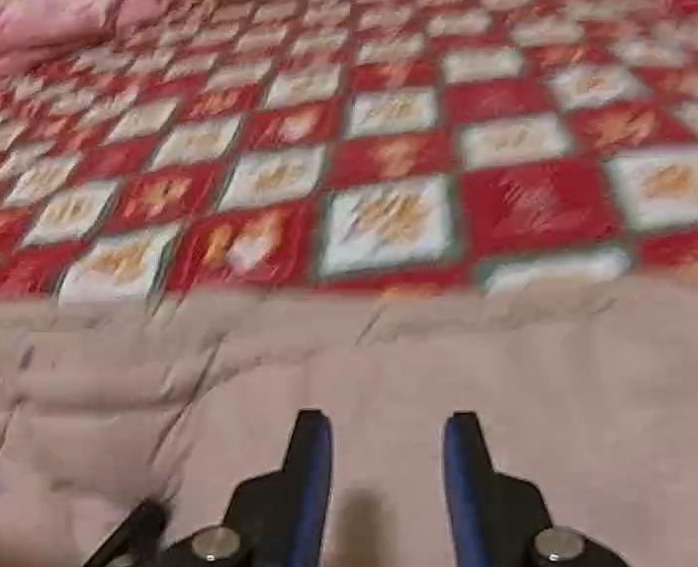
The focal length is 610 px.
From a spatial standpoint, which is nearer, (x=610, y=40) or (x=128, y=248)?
(x=128, y=248)

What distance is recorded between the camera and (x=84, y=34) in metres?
1.087

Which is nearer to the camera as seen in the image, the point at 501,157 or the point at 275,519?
the point at 275,519

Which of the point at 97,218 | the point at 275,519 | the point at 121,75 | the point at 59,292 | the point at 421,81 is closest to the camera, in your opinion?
the point at 275,519

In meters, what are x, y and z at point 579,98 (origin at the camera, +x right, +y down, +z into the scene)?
(0.202, -0.163, 0.485)

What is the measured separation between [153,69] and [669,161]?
0.705m

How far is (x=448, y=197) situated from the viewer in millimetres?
395

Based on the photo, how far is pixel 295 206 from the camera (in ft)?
1.366

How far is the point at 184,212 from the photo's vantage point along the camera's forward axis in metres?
0.449

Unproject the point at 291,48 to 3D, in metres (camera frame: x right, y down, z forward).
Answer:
(-0.078, -0.306, 0.744)

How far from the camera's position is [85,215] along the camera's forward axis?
0.479 meters

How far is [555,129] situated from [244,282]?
26.9cm

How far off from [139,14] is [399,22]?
70.9 centimetres

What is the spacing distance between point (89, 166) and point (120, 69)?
0.385 meters

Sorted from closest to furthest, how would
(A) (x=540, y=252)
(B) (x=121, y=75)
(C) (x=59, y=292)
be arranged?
(A) (x=540, y=252)
(C) (x=59, y=292)
(B) (x=121, y=75)

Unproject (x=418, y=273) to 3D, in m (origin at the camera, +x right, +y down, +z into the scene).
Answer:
(0.039, -0.006, 0.339)

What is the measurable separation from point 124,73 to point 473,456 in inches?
35.17

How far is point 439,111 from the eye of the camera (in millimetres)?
509

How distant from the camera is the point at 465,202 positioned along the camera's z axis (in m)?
0.387

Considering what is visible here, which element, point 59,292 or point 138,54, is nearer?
point 59,292

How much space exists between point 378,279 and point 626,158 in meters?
0.208

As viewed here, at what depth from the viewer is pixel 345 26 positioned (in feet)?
2.616

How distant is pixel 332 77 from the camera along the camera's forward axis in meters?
0.614
